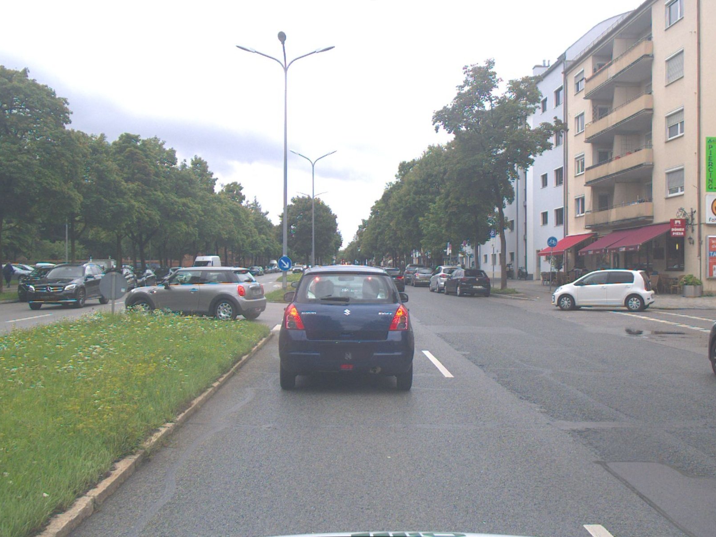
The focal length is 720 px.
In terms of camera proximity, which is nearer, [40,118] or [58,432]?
[58,432]

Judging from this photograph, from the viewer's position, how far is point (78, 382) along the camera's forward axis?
7869 millimetres

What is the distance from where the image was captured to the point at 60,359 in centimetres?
977

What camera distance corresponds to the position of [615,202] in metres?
42.8

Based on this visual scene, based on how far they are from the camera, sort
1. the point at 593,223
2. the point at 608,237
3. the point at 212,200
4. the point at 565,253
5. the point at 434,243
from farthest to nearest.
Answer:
the point at 212,200, the point at 434,243, the point at 565,253, the point at 593,223, the point at 608,237

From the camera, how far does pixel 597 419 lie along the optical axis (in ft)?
24.1

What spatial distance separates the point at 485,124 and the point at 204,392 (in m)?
31.8

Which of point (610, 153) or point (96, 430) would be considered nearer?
point (96, 430)

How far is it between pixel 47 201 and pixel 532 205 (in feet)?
129

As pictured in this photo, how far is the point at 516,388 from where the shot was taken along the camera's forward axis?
929 cm

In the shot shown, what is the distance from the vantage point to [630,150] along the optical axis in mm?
42750

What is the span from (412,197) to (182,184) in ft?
65.1

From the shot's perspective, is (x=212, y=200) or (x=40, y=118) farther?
(x=212, y=200)

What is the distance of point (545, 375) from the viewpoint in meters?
10.4

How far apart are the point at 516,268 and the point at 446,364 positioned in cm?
5651

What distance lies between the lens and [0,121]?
35.6 meters

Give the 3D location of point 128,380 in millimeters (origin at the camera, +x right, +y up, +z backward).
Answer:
(-2443, -1135, -7727)

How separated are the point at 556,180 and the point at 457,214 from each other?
1347 cm

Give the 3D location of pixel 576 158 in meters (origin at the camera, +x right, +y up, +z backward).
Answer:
(15.34, 7.41, -50.53)

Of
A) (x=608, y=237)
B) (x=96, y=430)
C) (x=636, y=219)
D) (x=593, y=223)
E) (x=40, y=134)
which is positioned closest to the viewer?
(x=96, y=430)

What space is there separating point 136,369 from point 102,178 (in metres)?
39.6

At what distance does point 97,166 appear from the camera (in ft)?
146

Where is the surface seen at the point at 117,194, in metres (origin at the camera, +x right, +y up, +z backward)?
(-15.42, 4.49, -46.53)
